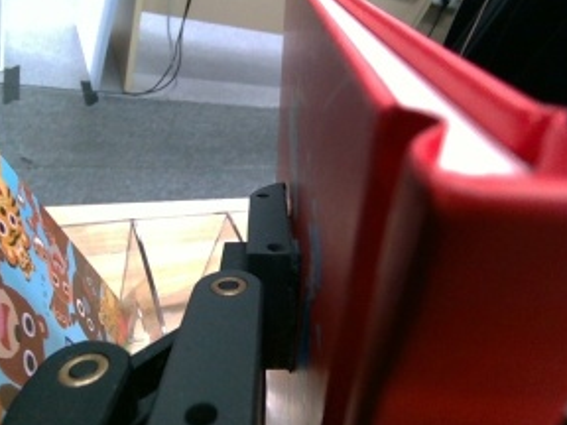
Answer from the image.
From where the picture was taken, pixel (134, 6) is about 60 inches away.
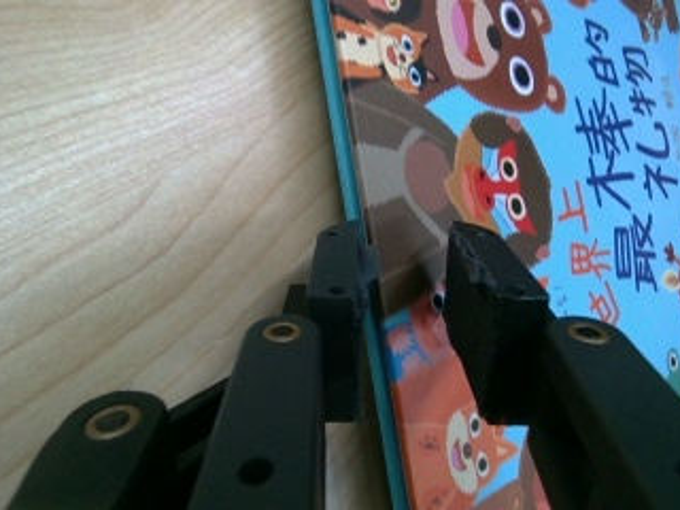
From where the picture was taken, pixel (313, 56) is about 5 inches away.
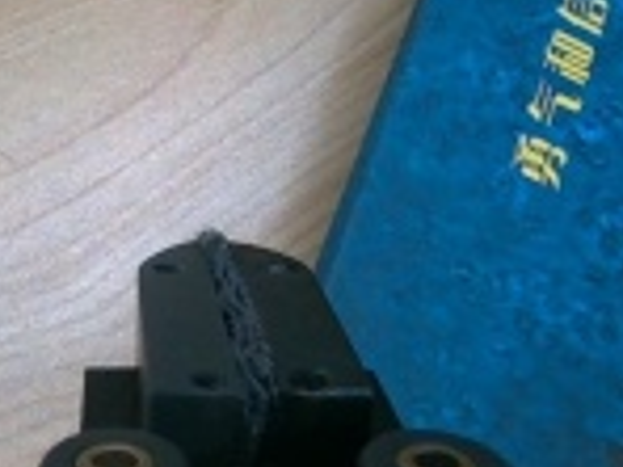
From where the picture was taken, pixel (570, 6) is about 6 inches away.
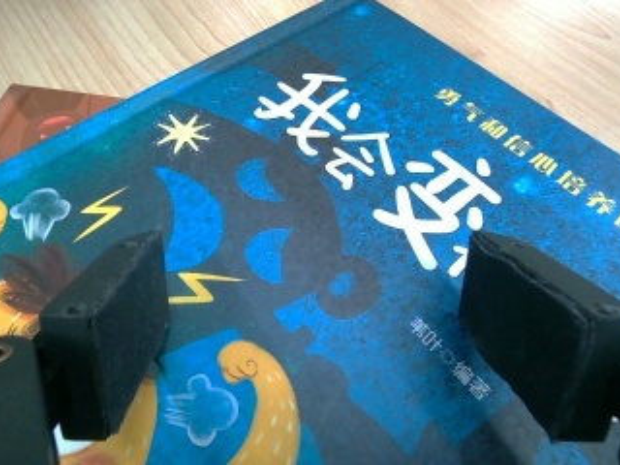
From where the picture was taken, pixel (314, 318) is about 4 inches away.
